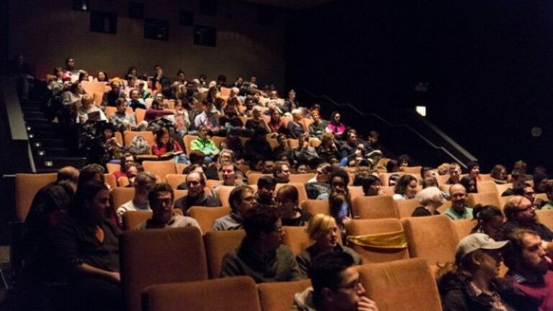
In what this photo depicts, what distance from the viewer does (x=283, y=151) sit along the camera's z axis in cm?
723

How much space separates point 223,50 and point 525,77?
621 cm

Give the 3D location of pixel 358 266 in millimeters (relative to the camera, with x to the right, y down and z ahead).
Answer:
(314, 428, 2137)

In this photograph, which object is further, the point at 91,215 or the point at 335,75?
the point at 335,75

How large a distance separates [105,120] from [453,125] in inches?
225

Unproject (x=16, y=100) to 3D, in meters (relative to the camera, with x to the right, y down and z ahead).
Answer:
(-3.20, -0.68, 6.82)

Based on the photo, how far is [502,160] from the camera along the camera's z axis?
8484 mm

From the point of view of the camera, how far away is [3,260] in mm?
4195

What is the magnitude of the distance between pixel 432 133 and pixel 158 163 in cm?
519

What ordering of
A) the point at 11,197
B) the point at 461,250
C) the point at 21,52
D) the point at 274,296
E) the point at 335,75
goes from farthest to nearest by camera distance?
1. the point at 335,75
2. the point at 21,52
3. the point at 11,197
4. the point at 461,250
5. the point at 274,296

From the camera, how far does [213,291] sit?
184cm

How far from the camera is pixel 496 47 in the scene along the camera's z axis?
28.2 feet

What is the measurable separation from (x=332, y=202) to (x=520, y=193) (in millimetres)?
2098

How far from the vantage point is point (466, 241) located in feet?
7.98

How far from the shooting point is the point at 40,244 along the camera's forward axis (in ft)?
8.79

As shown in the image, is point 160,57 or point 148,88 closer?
point 148,88

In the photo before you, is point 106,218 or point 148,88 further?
point 148,88

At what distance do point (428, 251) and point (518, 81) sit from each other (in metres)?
6.06

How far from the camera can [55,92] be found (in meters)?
7.32

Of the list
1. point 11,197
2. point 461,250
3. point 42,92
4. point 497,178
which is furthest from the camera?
point 42,92

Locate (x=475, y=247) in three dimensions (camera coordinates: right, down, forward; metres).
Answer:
(0.85, 0.39, 2.38)

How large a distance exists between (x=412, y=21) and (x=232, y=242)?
8.19 m

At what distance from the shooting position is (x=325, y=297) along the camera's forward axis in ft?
5.81
